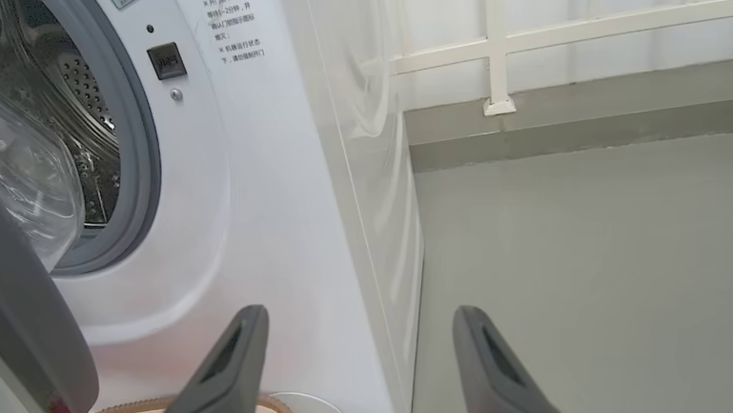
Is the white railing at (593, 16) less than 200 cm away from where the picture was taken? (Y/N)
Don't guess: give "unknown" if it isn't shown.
Y
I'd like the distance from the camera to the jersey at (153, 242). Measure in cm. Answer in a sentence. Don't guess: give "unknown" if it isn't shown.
unknown
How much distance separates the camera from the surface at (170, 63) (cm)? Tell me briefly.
34.2 cm.
